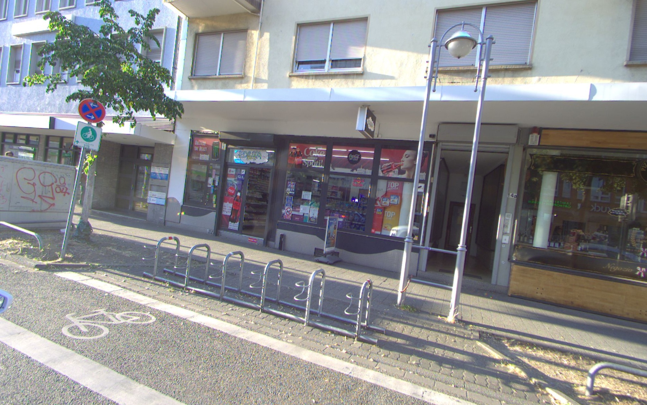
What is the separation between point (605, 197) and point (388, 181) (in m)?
12.3

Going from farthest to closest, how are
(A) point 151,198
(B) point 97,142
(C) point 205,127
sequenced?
(A) point 151,198
(C) point 205,127
(B) point 97,142

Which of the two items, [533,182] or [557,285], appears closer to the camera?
[557,285]

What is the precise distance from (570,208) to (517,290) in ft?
35.7

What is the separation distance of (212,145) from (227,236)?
297 centimetres

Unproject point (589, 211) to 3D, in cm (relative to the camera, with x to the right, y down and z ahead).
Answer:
(1194, 0, 1498)

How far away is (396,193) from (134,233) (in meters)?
7.49

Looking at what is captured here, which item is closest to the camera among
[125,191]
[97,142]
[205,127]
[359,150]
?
[97,142]

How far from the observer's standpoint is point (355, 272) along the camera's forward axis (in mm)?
7945

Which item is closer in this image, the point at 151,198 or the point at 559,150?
the point at 559,150

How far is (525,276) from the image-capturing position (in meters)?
7.28

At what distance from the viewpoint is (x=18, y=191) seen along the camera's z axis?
785 cm

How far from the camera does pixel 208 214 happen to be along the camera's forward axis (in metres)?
10.9

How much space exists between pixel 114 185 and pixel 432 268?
12923mm

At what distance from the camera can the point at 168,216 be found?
1155cm

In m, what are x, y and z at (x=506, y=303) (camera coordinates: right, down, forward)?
(3.72, 1.81, 6.82)

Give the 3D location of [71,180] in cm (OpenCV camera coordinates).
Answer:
(-677, -80, 889)

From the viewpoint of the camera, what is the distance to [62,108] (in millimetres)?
14038

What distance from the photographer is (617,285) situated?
6.67 metres

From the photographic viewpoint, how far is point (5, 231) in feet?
25.1

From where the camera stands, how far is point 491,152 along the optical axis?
25.3ft

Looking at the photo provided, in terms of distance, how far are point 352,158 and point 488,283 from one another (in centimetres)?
445
